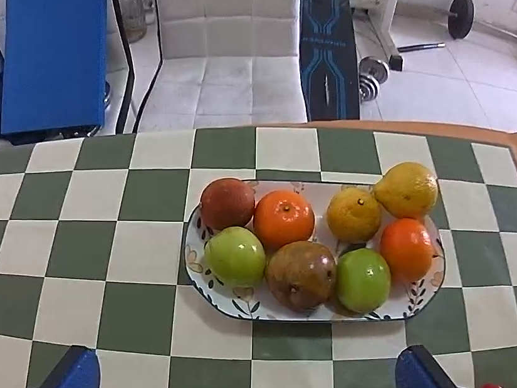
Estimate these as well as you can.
> Tell me if the yellow lemon at pixel column 352, row 213 is wider than 8.2cm. Reply YES or NO.
NO
> Compute the depth of the yellow lemon at pixel column 352, row 213 in camera coordinates. (Unit: centimetres) Digits only.
36.5
